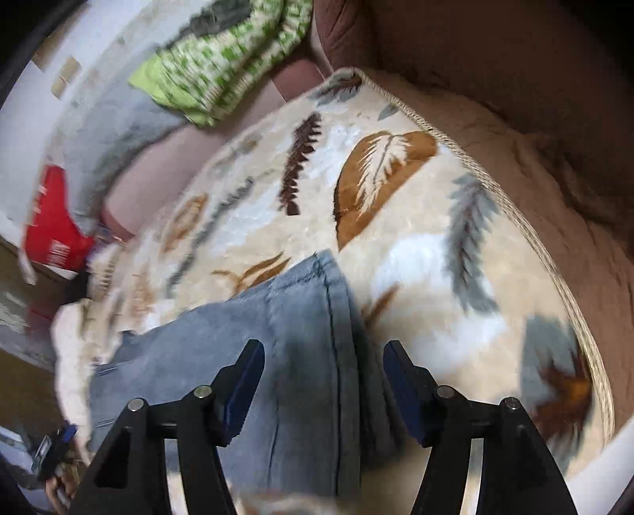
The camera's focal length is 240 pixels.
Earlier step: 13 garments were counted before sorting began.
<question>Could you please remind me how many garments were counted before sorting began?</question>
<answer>13 garments</answer>
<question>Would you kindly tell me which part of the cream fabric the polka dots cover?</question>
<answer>It has a leaf pattern, not polka dots.</answer>
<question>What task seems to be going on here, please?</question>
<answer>Handling or folding laundry</answer>
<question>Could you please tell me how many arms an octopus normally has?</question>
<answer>Eight arms</answer>
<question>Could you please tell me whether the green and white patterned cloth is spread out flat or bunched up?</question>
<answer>The green and white patterned cloth is bunched up.</answer>
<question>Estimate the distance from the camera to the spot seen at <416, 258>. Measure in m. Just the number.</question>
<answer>0.177</answer>
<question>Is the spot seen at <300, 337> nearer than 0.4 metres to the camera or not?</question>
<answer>yes</answer>
